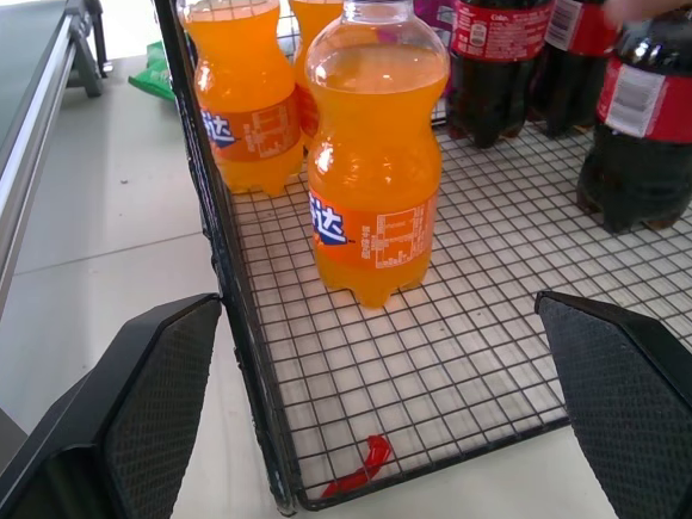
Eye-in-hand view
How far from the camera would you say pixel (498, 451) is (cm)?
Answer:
19.2 centimetres
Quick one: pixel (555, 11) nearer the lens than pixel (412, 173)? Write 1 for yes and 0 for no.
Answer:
0
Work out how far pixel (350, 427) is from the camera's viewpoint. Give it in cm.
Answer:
20.2 centimetres
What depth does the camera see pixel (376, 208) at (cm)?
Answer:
20.4 centimetres
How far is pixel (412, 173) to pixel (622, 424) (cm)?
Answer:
14.2 centimetres
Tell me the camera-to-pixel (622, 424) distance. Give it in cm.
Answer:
7.3 centimetres
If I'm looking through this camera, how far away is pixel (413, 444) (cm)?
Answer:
19.7 centimetres
